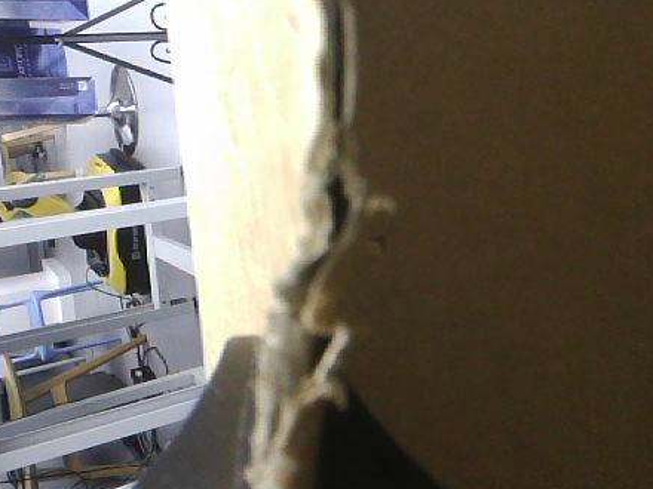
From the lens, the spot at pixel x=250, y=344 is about 11.1 centimeters away.
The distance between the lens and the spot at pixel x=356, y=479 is 7.8 centimeters.
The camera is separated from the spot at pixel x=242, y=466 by 8.0 centimeters.
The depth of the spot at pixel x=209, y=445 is 8.5 centimeters.
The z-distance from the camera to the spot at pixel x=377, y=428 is 8.9 centimeters.
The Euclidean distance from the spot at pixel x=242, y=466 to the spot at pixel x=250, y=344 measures 3.2 centimeters.
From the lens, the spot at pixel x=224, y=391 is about 9.7 centimeters away.
